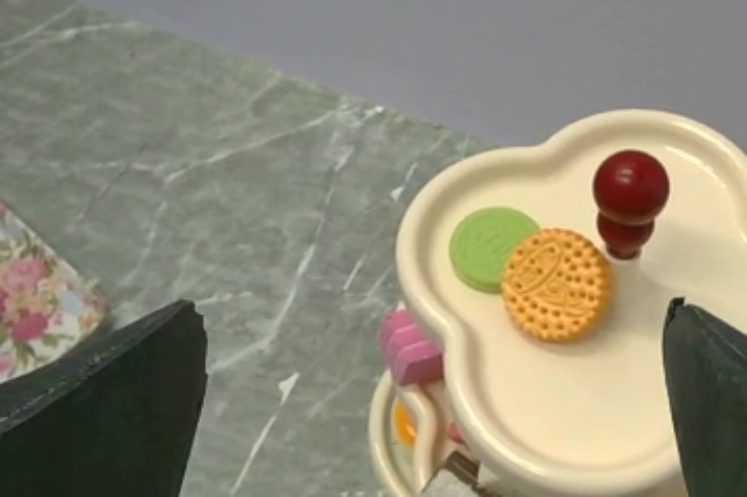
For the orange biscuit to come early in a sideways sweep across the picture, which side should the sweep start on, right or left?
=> right
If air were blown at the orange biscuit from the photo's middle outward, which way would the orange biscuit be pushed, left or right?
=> right
